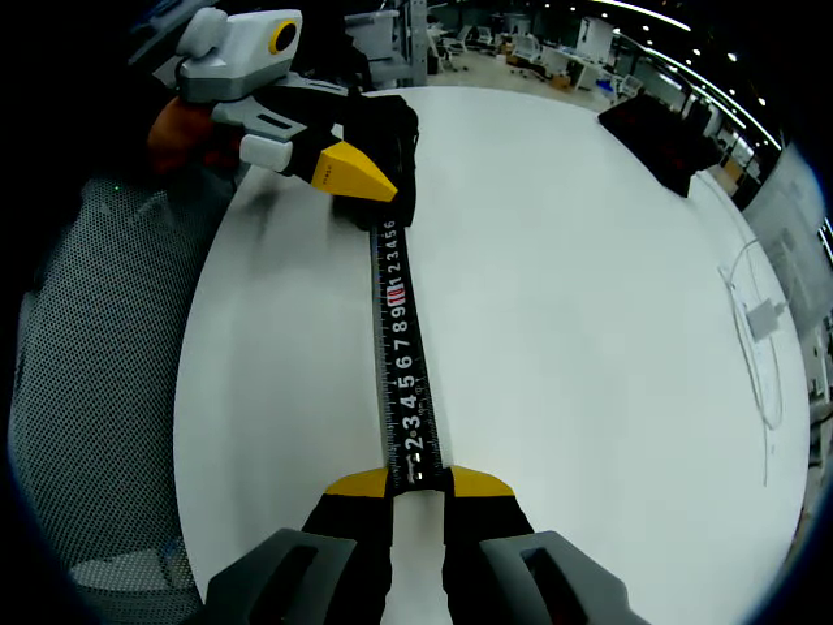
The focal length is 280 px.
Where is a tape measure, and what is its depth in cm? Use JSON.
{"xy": [406, 406], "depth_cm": 11.6}
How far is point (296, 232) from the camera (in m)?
0.183
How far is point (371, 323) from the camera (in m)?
0.152
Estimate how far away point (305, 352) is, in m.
0.146
